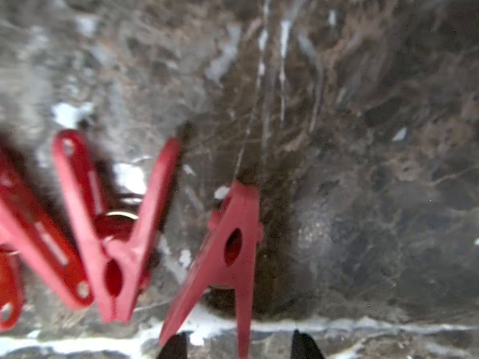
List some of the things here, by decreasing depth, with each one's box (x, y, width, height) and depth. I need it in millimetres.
1. red plastic clothespin: [159, 181, 105, 178], 95 mm
2. red plastic clothespin: [53, 129, 127, 193], 91 mm

